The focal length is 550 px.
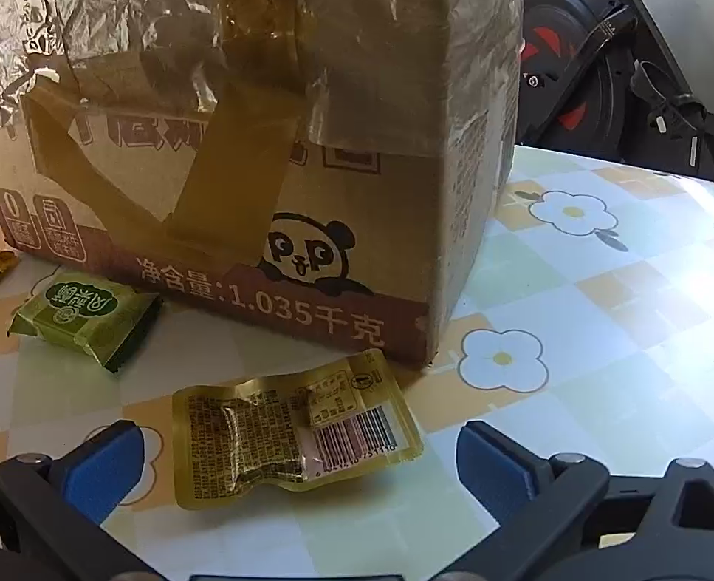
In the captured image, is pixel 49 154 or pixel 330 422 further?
pixel 330 422

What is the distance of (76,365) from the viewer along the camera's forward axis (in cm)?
23.0

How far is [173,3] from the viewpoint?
0.159m

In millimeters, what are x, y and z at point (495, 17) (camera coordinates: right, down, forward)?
(56, -104, 190)

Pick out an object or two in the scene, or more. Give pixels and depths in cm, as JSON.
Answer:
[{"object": "big cardboard box", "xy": [228, 100], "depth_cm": 16.5}, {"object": "barcode", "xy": [358, 437], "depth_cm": 18.1}, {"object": "exercise bike", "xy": [636, 16], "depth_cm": 84.6}]

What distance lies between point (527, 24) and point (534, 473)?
1.281m

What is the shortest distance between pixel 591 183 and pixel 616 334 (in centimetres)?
16.0

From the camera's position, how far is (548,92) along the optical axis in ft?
3.712

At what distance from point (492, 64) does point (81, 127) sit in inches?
6.88

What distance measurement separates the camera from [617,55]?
0.919 metres

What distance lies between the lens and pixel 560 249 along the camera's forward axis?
0.286 metres

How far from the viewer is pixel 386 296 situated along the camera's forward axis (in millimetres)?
203

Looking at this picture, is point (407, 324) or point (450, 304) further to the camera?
point (450, 304)

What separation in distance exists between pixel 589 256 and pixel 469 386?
12.1cm

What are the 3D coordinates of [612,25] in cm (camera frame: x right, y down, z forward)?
(49.7, -49.6, 88.1)

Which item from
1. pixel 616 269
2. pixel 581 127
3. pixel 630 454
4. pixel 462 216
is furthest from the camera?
pixel 581 127

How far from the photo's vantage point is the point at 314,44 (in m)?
0.153

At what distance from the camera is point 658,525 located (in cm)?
6.7
